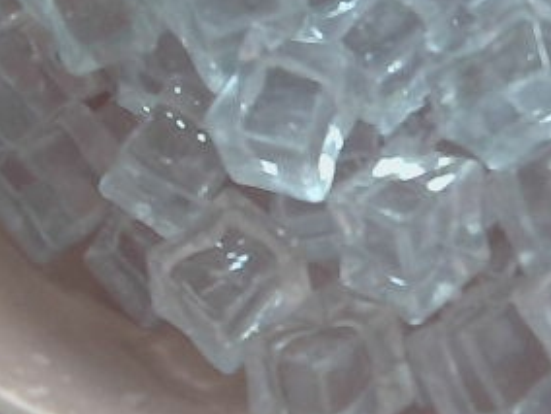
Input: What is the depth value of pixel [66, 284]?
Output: ~21.0 centimeters.
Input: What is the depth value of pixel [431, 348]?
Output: ~18.2 centimeters.
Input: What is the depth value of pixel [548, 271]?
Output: ~17.5 centimeters.
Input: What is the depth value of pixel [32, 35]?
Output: ~19.7 centimeters.
